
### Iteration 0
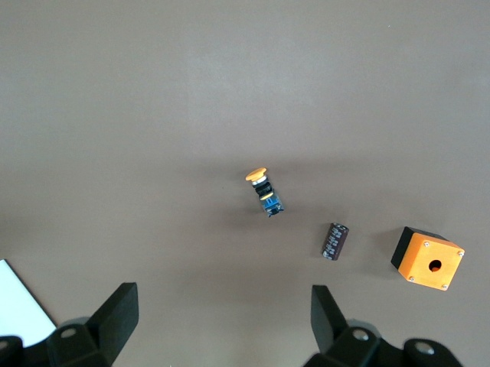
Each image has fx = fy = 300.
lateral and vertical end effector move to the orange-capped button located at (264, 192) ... 43mm right / 8mm up

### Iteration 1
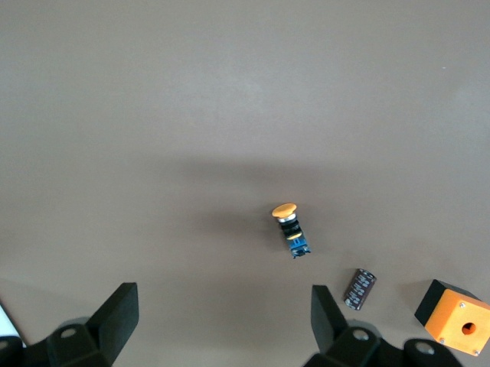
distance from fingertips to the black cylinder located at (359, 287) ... 379mm

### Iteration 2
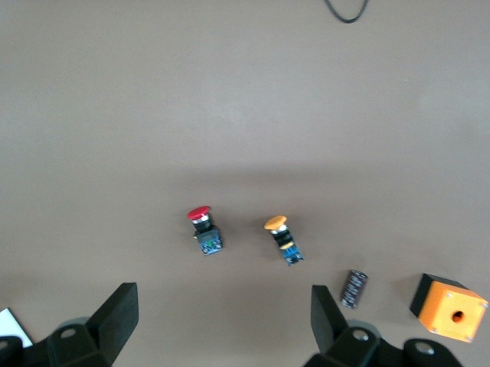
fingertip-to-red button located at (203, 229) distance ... 336mm
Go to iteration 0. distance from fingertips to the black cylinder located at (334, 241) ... 390mm
